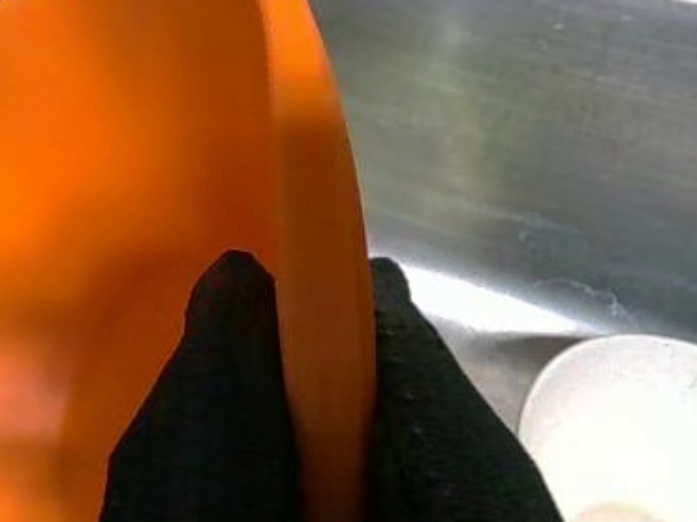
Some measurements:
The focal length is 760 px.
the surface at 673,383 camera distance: 326 mm
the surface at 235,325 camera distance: 70 mm
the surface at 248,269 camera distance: 78 mm
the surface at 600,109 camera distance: 314 mm
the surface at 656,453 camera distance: 316 mm
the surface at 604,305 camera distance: 371 mm
